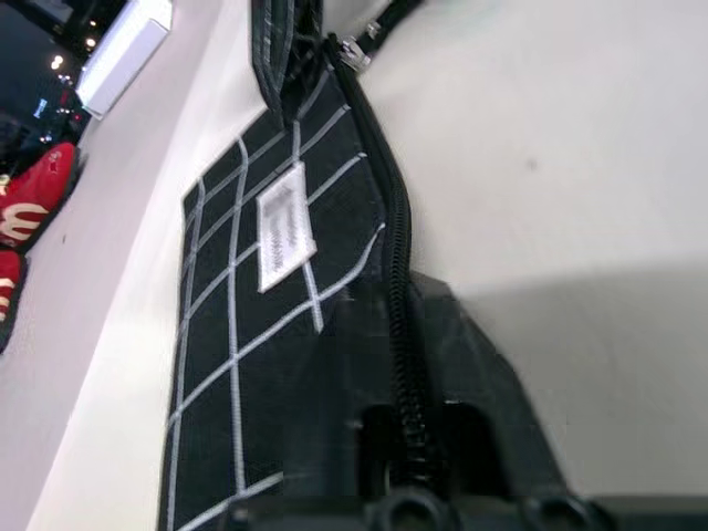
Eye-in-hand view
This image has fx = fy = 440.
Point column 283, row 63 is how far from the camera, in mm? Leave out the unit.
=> 181
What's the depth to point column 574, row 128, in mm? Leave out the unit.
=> 115
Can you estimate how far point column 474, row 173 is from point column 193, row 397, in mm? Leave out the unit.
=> 114
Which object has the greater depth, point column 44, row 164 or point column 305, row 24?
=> point column 44, row 164
